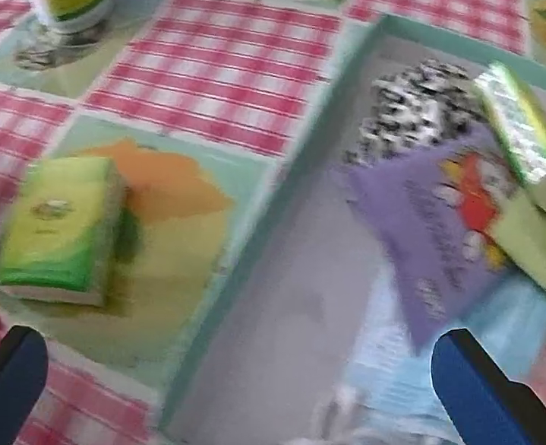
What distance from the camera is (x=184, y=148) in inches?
8.90

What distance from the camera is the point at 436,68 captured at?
0.204 meters

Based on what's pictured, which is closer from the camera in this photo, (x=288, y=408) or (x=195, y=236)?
(x=288, y=408)

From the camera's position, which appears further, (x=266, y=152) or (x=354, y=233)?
(x=266, y=152)

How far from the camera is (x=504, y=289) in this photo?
156 millimetres

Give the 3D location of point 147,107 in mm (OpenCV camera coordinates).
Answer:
(-68, -62, 243)

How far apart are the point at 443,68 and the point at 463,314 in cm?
11.8

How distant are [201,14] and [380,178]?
8.00 inches

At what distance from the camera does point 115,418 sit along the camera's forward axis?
0.162m

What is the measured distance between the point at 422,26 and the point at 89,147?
190mm

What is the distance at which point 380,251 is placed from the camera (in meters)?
0.192

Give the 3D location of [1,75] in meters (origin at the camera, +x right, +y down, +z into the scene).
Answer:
(-0.185, -0.099, 0.269)

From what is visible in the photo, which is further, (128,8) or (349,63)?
(128,8)

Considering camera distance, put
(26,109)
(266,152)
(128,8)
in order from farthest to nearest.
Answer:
(128,8) > (26,109) > (266,152)

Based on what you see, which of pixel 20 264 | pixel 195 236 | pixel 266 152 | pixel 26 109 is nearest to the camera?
pixel 20 264

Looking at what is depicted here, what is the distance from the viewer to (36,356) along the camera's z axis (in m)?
0.097

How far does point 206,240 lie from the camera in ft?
0.654

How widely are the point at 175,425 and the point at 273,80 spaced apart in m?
0.183

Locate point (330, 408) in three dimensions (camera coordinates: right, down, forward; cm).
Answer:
(2.2, 6.7, 15.9)

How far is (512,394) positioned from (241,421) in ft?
0.341

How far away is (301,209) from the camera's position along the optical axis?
0.661ft

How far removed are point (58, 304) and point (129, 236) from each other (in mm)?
45

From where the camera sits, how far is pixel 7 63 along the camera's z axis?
10.89 inches
